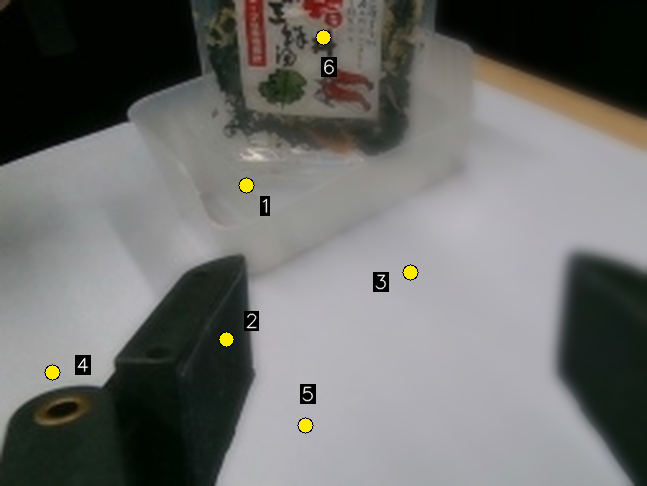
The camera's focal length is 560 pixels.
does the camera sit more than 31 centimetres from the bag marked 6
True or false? true
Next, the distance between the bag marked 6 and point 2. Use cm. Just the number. 33.9
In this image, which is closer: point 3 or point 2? point 2
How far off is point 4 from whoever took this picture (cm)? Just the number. 35.1
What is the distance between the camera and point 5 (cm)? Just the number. 29.2
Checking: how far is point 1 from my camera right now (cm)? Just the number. 41.1
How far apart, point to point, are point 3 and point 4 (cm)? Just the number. 23.3
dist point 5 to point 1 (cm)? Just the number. 18.8
